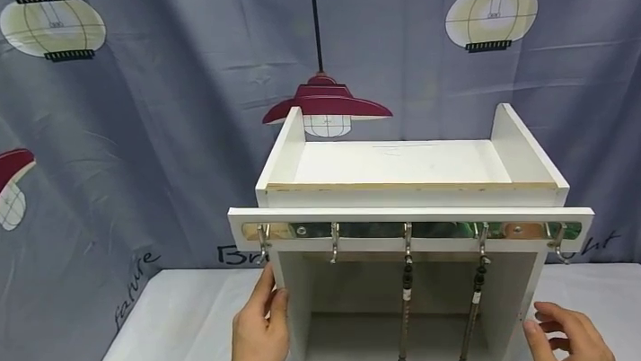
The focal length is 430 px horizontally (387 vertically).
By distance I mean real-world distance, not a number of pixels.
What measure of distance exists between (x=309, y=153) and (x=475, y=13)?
322mm

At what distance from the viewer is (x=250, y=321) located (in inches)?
19.96

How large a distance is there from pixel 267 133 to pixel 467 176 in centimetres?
31.3

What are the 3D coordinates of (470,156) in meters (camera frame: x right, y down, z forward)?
(0.229, -0.041, 0.636)

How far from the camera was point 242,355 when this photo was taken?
19.27 inches

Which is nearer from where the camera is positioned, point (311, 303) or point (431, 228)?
point (431, 228)

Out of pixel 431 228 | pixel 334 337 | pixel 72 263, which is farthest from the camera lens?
pixel 334 337

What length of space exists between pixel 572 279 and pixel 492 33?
555 mm

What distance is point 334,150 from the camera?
681 mm

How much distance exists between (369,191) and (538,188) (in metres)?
0.172

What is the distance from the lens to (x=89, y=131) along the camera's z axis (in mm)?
694

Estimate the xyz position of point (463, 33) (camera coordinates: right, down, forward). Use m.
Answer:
(0.195, -0.223, 0.569)

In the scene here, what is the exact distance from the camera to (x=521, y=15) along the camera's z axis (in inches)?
21.76

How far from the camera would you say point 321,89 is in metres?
0.646

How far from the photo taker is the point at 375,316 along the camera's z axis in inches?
30.29

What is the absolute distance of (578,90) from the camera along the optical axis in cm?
60.6

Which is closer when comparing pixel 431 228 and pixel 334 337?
pixel 431 228

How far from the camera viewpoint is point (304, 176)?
0.618 meters

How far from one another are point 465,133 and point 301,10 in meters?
0.320

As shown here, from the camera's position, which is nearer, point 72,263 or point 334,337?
point 72,263

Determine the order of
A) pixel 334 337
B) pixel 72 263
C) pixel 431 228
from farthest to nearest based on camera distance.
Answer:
pixel 334 337 → pixel 72 263 → pixel 431 228

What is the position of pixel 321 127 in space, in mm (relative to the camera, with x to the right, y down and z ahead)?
(2, -95, 692)

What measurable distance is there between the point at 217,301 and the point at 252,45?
53.1cm
